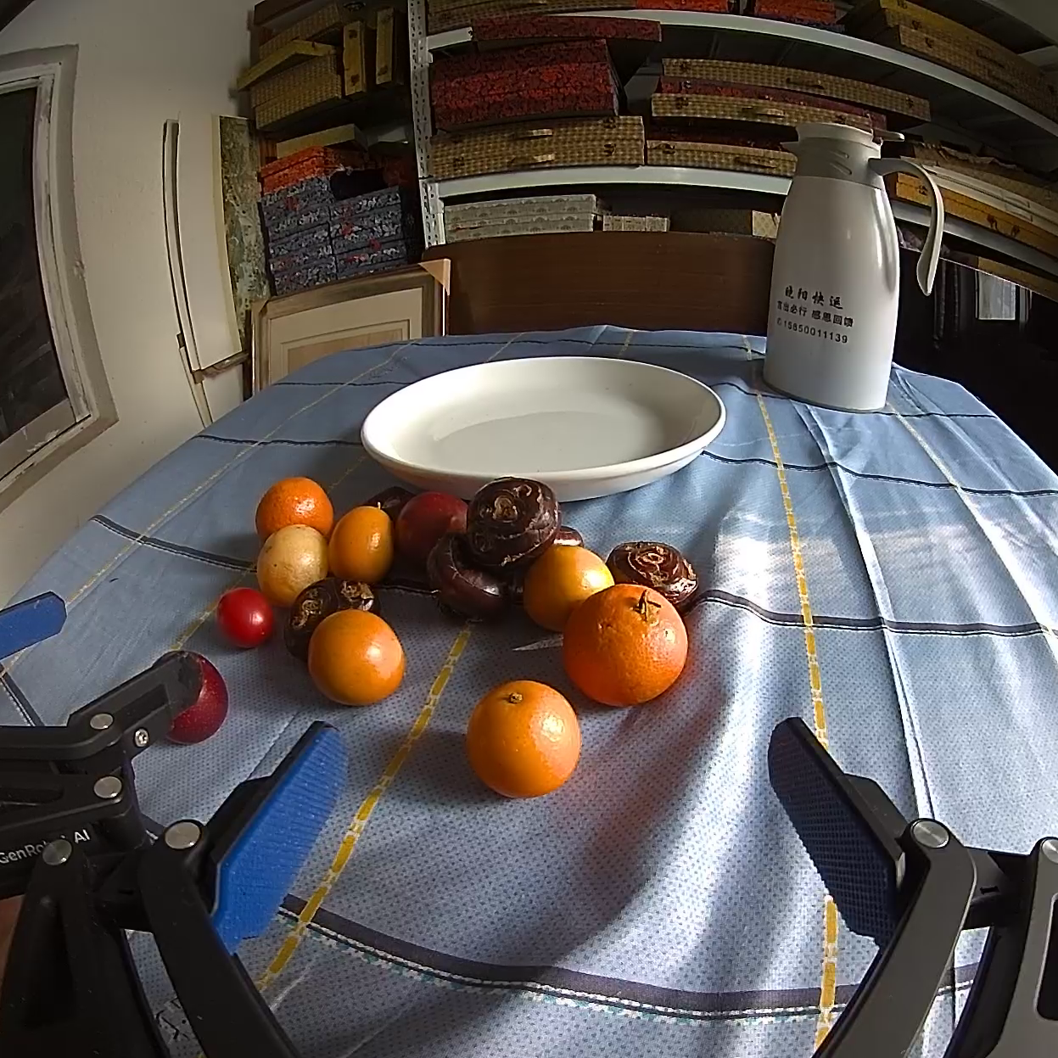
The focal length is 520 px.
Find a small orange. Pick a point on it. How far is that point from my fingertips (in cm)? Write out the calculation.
Where the fingertips would meet: pixel (564, 721), depth ~ 12.9 cm
Small orange: pixel (521, 740), depth ~ 14.8 cm
Ahead = object depth - fingertip depth = 14.8 - 12.9 = 1.9 cm
Right of the fingertips ~ -1.3 cm
Down from the fingertips ~ 1.1 cm
Straight-line distance = sqrt(ahead**2 + right**2 + down**2) = sqrt(1.9**2 + (-1.3)**2 + 1.1**2) = 2.6 cm
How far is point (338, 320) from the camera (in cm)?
122.5
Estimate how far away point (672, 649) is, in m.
0.18
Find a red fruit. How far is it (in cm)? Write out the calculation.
Position in the image: (431, 514)
Opposite edges: (396, 548), (457, 498)
Size in pixels = sqrt((457 - 396)**2 + (548 - 498)**2) = 79 px
Actual size ~ 3.9 cm
Distance from the camera = focal length * actual size / size in pixels = 520 * 3.9 / 79 = 25.7 cm
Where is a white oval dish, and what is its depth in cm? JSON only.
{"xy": [587, 426], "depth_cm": 39.3}
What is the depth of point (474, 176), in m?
1.02
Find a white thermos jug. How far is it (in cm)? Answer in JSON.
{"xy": [836, 261], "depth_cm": 37.1}
